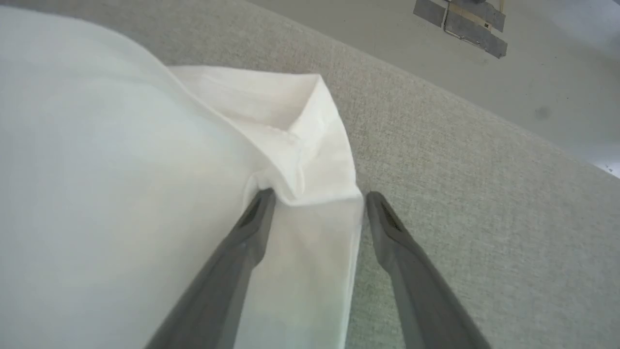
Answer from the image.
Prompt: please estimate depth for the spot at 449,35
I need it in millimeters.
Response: 517 millimeters

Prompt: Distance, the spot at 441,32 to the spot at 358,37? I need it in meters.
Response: 0.194 meters

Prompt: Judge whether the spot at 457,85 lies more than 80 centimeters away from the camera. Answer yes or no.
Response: no

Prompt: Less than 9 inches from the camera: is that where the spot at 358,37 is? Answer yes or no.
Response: no

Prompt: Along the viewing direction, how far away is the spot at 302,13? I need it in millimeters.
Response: 466 millimeters

